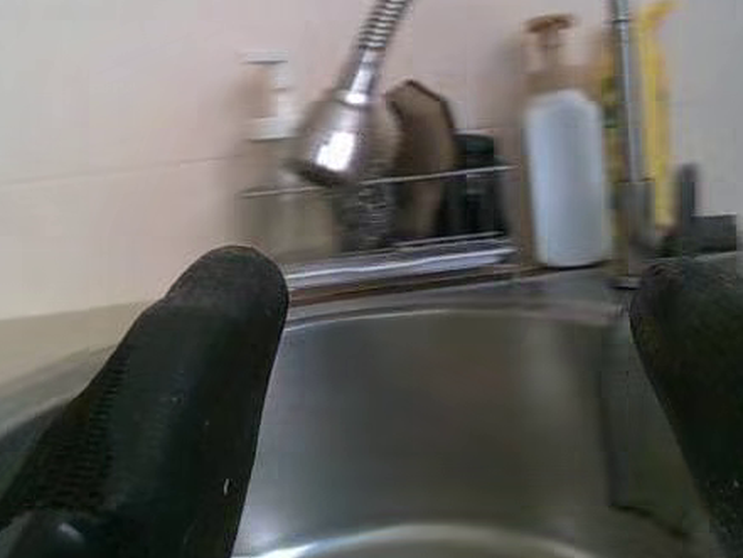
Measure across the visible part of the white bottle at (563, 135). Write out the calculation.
Real size ≈ 19.4 cm
Edges: (553, 15), (575, 266)
Size in the image = √((575 − 553)² + (266 − 15)²) = 252 px
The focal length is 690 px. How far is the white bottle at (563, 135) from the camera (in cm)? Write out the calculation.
Distance = focal length × real size / size in the image = 690 × 19.4 / 252 = 53.1 cm
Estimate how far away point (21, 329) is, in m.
0.538
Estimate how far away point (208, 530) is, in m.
0.068
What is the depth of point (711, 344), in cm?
8.2
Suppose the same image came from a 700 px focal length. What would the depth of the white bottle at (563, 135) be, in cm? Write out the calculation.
Distance = focal length × real size / size in the image = 700 × 19.4 / 252 = 53.9 cm
